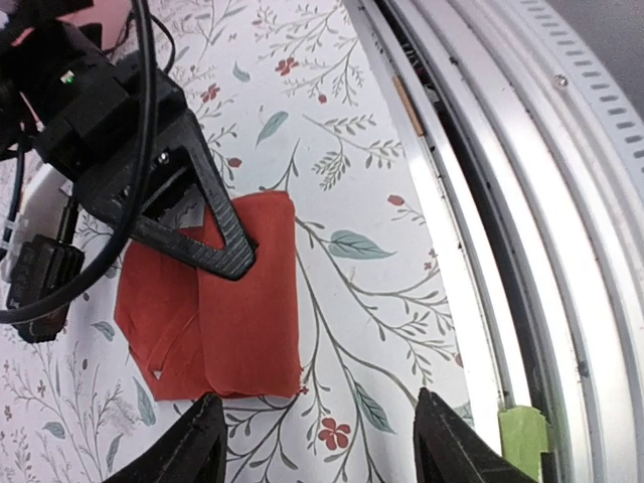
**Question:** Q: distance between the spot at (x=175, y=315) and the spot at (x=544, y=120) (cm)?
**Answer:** The estimated distance from the spot at (x=544, y=120) to the spot at (x=175, y=315) is 24.5 cm.

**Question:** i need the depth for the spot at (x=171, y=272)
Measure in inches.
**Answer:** The depth of the spot at (x=171, y=272) is 7.4 in.

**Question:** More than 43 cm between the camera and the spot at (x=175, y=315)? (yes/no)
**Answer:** no

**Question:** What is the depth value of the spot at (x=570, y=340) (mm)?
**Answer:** The depth of the spot at (x=570, y=340) is 131 mm.

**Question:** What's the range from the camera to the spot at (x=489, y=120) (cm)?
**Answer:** The spot at (x=489, y=120) appears at a camera distance of 17.8 cm.

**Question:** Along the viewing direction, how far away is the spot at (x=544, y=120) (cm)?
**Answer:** From where the picture was taken, the spot at (x=544, y=120) is about 16.7 cm away.

